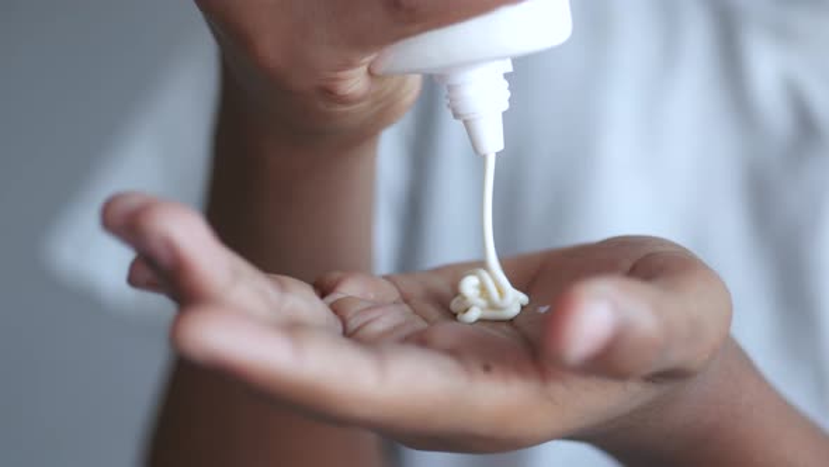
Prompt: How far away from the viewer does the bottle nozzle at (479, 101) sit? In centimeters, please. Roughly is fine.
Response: 37 centimeters

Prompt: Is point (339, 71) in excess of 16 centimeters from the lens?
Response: Yes

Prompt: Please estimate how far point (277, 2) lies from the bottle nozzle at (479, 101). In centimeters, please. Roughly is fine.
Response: 7 centimeters

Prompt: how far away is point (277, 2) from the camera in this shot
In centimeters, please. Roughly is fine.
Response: 39 centimeters

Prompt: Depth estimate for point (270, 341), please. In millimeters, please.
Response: 272 millimeters

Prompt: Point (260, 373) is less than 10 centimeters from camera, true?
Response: No

